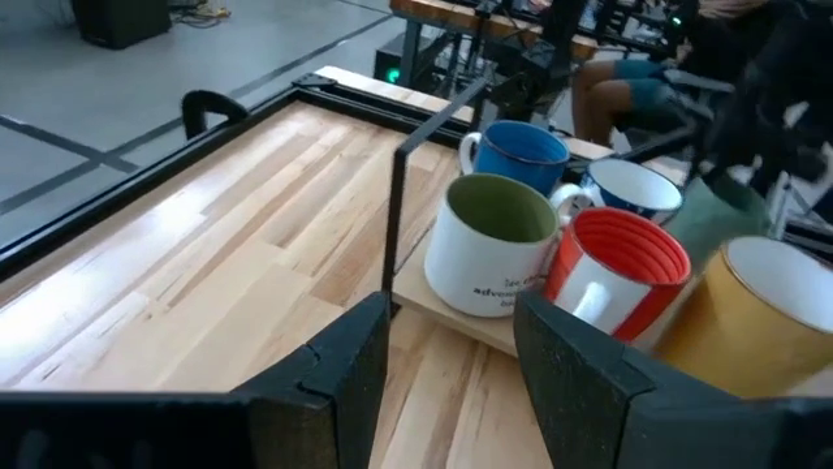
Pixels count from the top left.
Prompt: If this picture were rotated 90 degrees counterclockwise, which of the blue mug at column 622, row 186 or the red mug at column 631, row 284 would be further left?
Response: The blue mug.

Prompt: Suppose the red mug at column 631, row 284 gets bumped leftward in the photo. Does that move it toward the centre?
Response: Yes.

